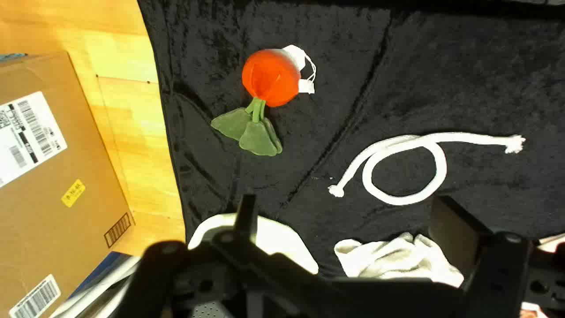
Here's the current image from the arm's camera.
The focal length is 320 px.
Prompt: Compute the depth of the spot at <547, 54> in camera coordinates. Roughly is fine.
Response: 41 cm from the camera.

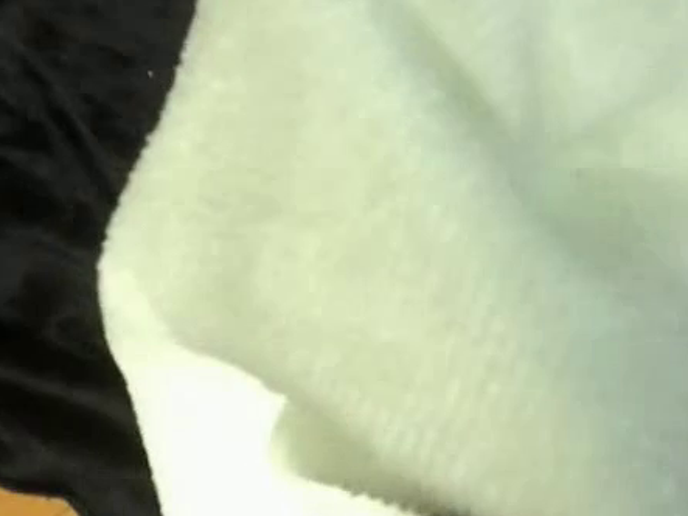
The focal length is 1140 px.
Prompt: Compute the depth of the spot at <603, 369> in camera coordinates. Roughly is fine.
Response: 13 cm from the camera.

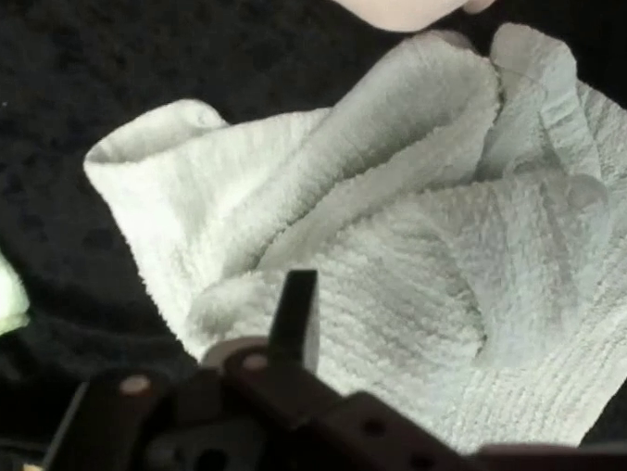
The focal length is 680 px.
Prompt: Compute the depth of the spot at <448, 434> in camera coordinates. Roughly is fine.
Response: 28 cm from the camera.

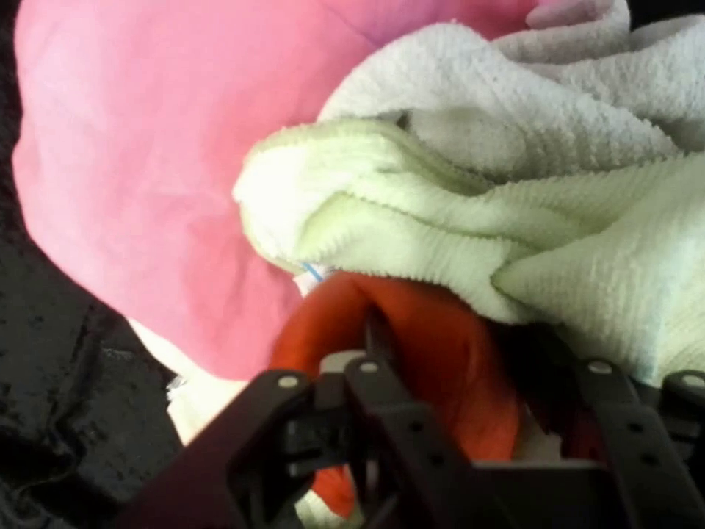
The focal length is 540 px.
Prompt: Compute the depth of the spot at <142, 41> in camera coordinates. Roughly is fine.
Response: 15 cm from the camera.

